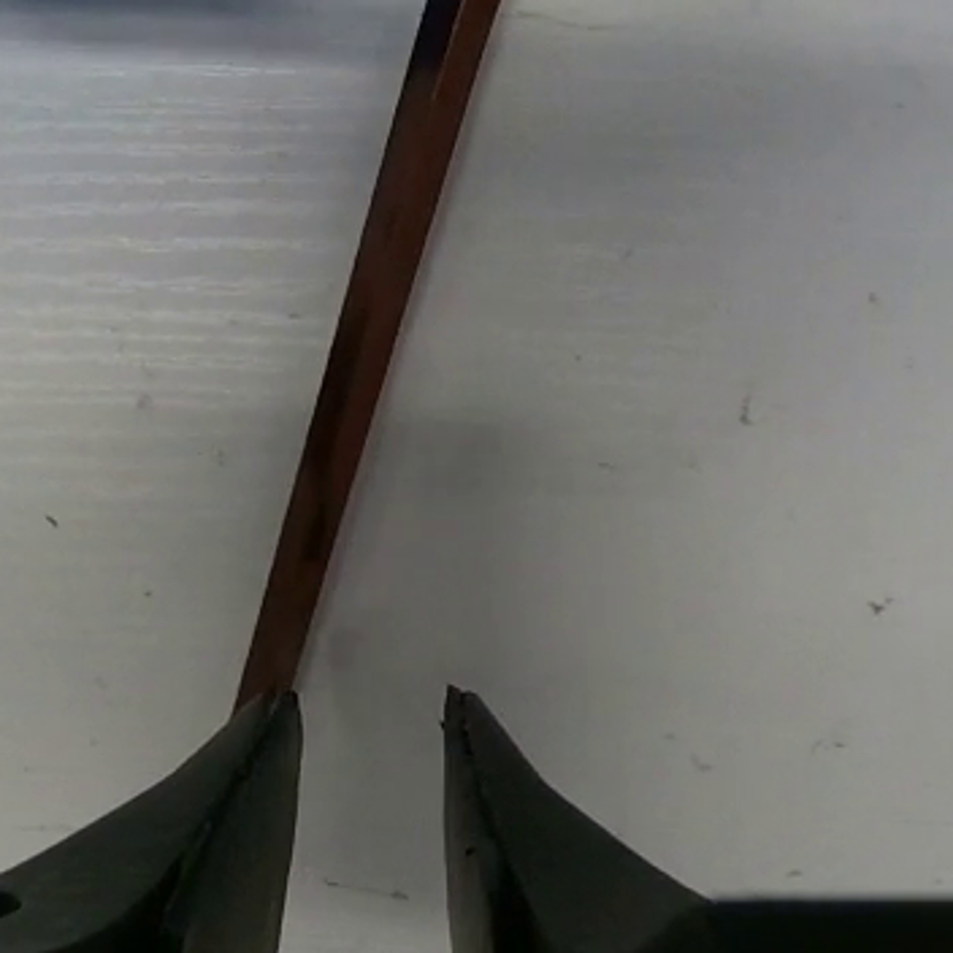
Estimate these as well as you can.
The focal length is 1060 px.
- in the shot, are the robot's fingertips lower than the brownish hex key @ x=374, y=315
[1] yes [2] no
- 1
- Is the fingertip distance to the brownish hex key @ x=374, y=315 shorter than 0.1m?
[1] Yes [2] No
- 1
